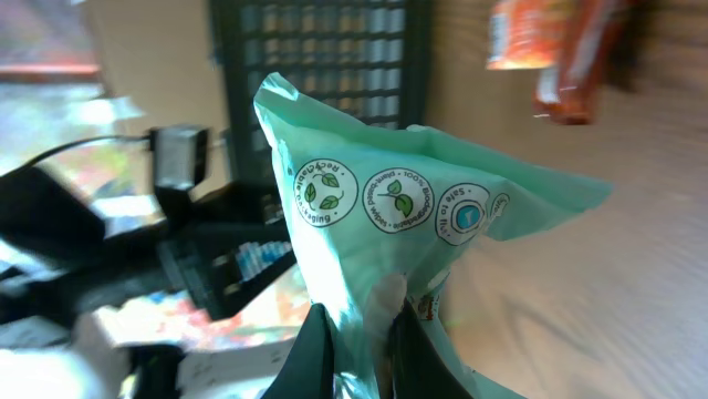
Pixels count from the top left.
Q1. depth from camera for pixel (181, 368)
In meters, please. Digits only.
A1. 0.490

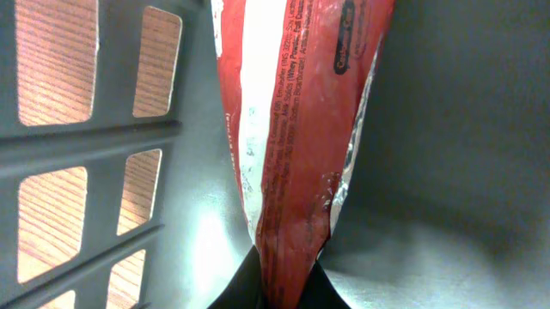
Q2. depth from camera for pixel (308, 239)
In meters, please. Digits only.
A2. 0.065

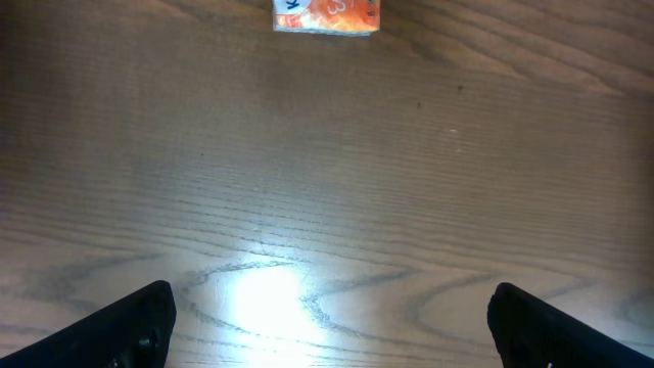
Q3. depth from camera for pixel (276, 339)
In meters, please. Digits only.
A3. 0.295

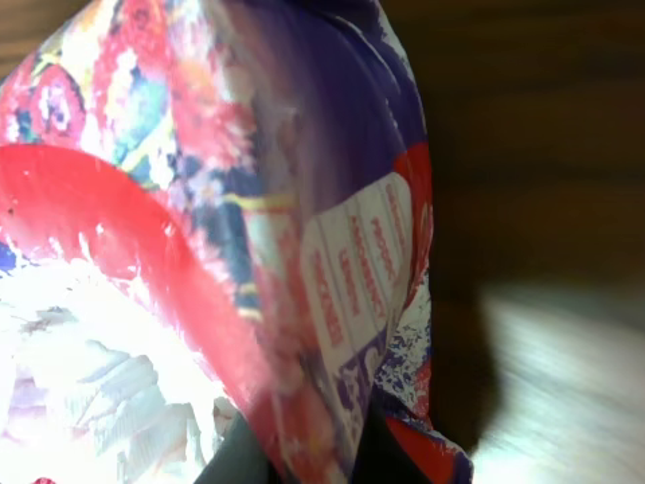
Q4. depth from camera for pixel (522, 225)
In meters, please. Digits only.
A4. 0.086

